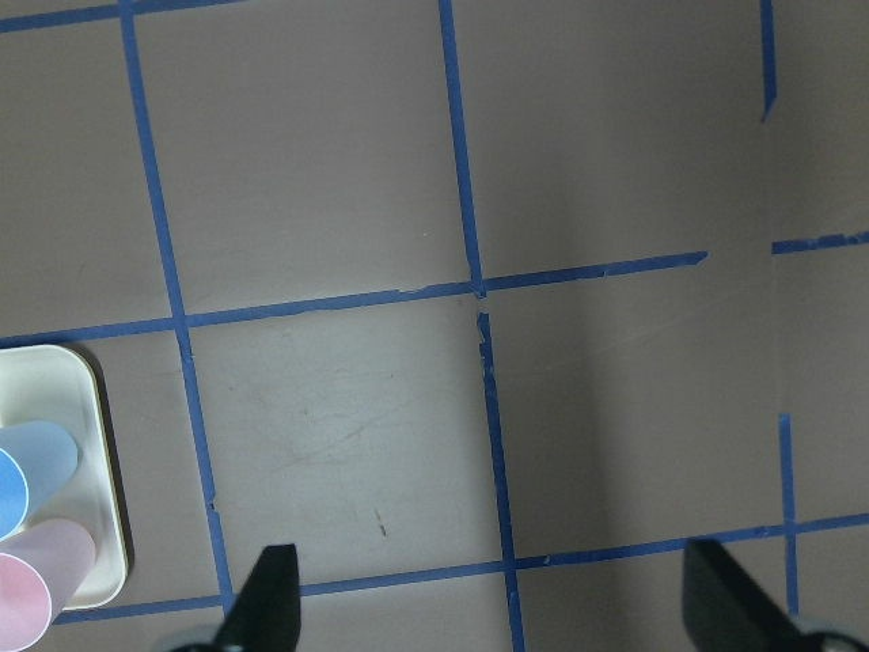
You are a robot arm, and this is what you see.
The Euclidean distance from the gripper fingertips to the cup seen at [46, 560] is 44.6 cm.
